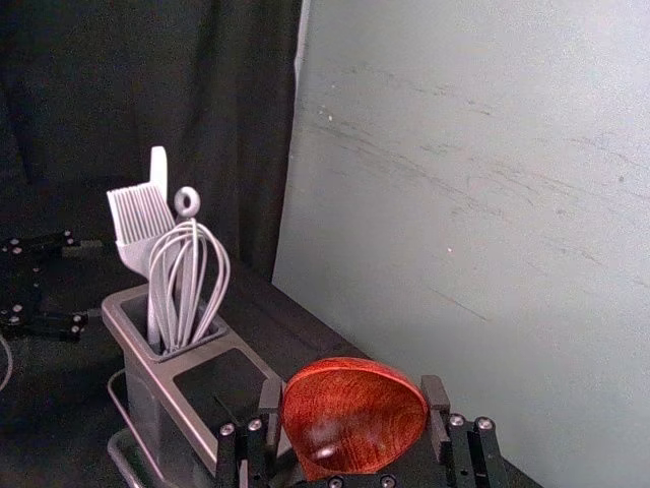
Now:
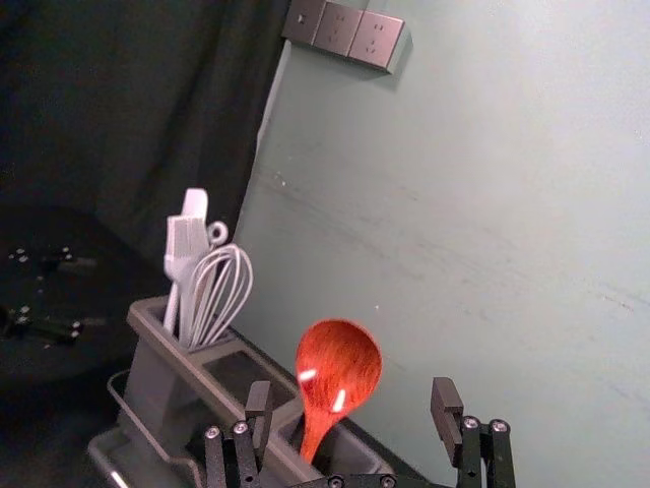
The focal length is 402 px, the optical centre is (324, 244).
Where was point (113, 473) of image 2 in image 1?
[132, 477]
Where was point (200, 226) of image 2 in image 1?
[156, 197]
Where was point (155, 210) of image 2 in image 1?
[200, 167]
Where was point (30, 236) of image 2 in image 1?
[75, 211]
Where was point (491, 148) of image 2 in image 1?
[593, 26]
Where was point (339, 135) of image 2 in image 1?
[387, 47]
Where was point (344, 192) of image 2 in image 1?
[399, 118]
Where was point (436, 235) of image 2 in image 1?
[517, 157]
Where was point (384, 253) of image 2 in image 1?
[453, 186]
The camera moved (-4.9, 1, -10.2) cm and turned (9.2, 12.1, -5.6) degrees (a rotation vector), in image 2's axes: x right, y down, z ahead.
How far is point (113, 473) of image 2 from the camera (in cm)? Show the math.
Match in image 1: (132, 477)
Lens distortion: small
Without the rotation = (132, 477) rotated by (-9.2, -12.1, 5.6) degrees = (-55, 590)
Disparity in x = -55 - 113 = -168 px
Pixels from centre = -55 - 324 = -379 px
Depth = (focal length × move right - pixels from centre × move ahead) / disparity = (402 × (-4.9) - (-379) × (-10.2)) / (-168) = (-1969.8 - 3865.8) / (-168) = -5835.6 / (-168) = 34.7 cm
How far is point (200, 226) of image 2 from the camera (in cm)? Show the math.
Match in image 1: (156, 197)
Lens distortion: small
Without the rotation = (156, 197) rotated by (-9.2, -12.1, 5.6) degrees = (50, 238)
Disparity in x = 50 - 200 = -150 px
Pixels from centre = 50 - 324 = -274 px
Depth = (focal length × move right - pixels from centre × move ahead) / disparity = (402 × (-4.9) - (-274) × (-10.2)) / (-150) = (-1969.8 - 2794.8) / (-150) = -4764.6 / (-150) = 31.8 cm
